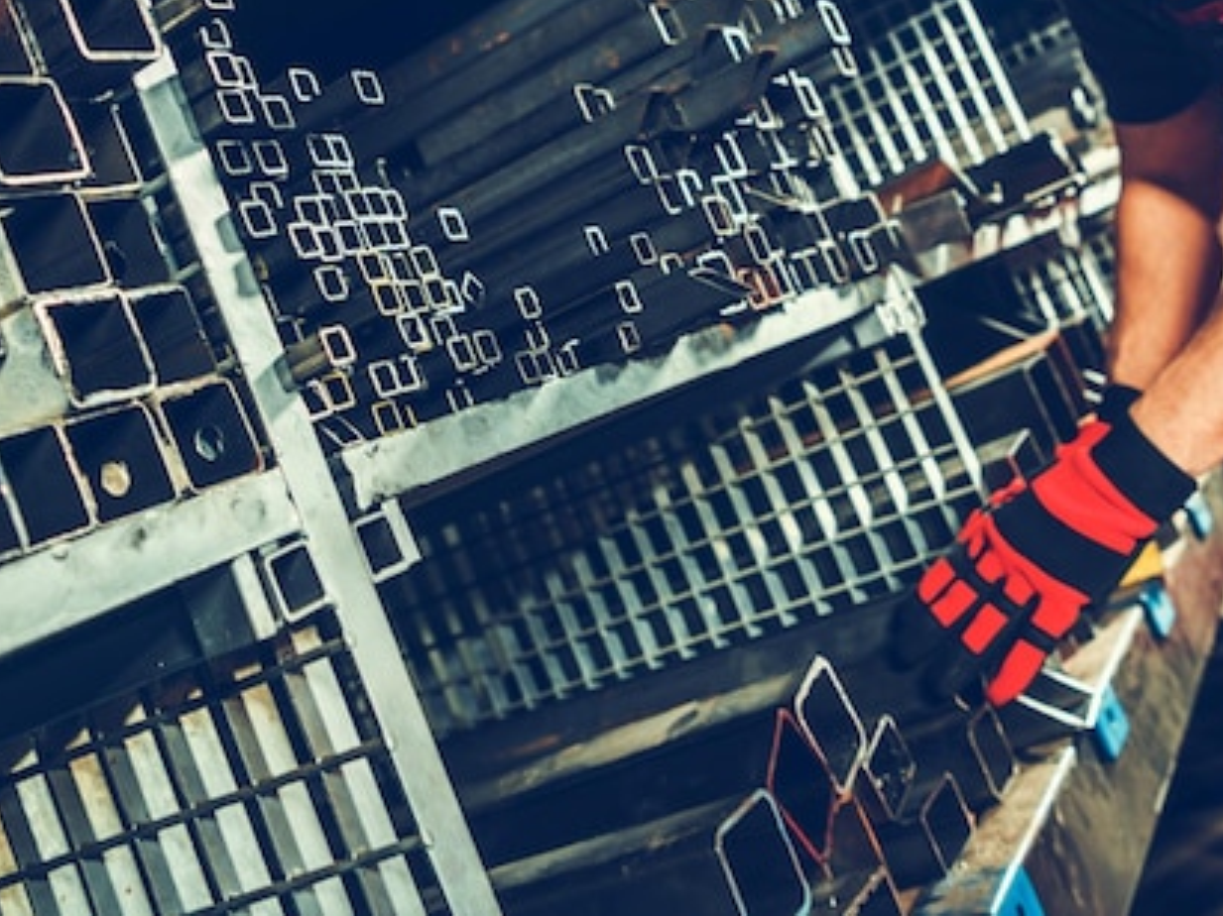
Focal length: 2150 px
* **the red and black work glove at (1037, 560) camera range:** 5 feet
